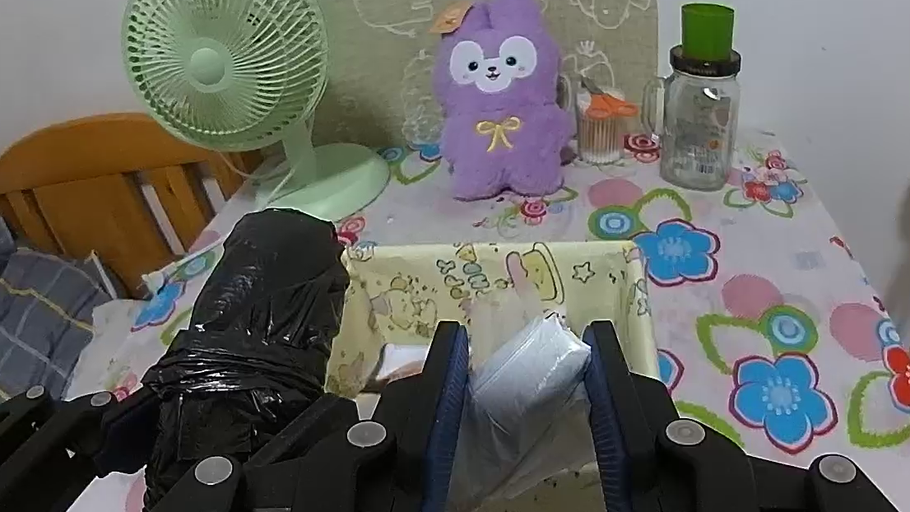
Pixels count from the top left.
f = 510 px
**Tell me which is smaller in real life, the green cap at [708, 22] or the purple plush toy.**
the green cap

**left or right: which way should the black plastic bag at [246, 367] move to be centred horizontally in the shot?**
right

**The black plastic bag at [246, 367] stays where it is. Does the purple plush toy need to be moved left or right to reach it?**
left

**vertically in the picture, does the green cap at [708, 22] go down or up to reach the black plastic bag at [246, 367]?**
down

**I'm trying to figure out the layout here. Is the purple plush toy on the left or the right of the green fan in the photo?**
right

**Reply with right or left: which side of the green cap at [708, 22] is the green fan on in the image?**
left

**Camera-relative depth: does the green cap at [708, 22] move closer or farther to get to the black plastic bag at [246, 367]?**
closer

